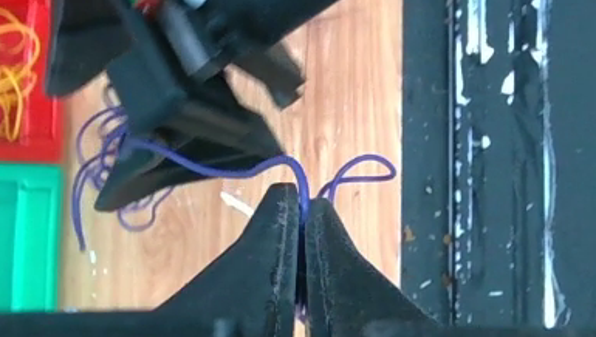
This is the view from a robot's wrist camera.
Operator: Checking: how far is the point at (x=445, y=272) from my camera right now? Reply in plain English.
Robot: Somewhere near 472 millimeters.
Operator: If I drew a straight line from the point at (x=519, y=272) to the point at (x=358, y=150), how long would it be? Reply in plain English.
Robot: Estimated: 140 millimeters.
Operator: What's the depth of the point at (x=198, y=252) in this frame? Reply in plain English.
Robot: 466 millimeters or so.
